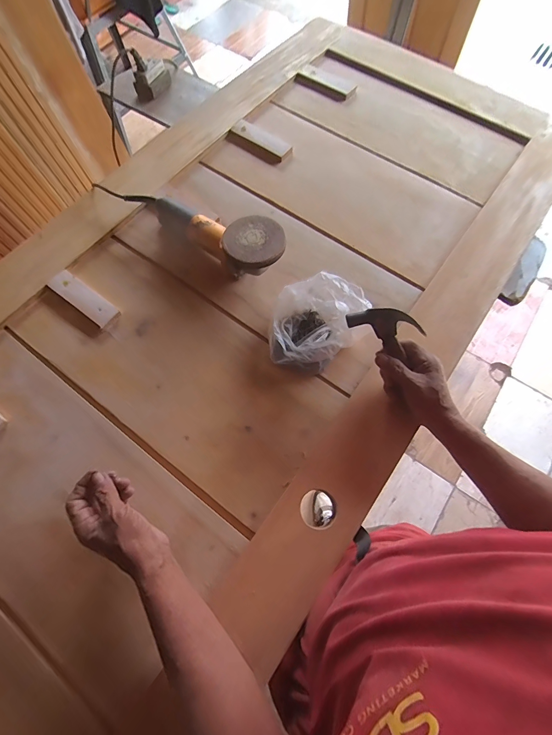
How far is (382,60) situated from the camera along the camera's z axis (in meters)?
0.845

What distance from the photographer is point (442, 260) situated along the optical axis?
0.658 metres

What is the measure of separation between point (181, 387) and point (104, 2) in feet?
6.001

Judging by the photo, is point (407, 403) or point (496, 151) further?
point (496, 151)

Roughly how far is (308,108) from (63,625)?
1.109 meters

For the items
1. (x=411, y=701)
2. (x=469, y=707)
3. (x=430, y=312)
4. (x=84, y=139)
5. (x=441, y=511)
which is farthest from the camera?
(x=441, y=511)

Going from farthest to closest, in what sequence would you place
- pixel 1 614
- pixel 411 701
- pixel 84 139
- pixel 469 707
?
1. pixel 84 139
2. pixel 1 614
3. pixel 411 701
4. pixel 469 707

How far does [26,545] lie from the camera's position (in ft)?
1.570

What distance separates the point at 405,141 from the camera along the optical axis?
76.9 cm

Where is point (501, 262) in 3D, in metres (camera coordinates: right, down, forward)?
(0.435, -0.203, 0.640)

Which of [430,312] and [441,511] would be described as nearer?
[430,312]

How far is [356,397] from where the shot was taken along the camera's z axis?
54.6 centimetres

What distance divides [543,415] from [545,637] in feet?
5.216

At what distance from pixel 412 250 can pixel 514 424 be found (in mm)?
1168

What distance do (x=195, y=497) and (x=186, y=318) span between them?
1.002 feet

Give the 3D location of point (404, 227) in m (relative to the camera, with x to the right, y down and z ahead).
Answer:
(0.265, -0.289, 0.683)

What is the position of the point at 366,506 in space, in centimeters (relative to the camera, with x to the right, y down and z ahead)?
(13.4, 20.6, 49.1)

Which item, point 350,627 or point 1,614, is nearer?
point 350,627

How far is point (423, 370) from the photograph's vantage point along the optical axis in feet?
1.571

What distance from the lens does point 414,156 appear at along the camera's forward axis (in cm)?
77.2

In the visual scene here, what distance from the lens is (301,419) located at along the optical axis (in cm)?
54.2

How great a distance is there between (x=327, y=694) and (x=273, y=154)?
2.925 feet

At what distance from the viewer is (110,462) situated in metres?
0.522
